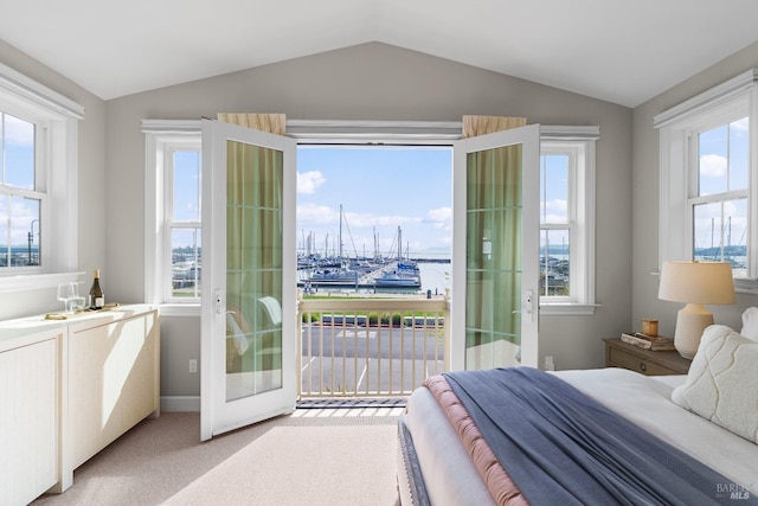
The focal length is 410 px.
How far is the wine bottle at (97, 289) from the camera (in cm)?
287.7
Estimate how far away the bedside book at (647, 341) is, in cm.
279.8
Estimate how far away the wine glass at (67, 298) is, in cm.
263.5
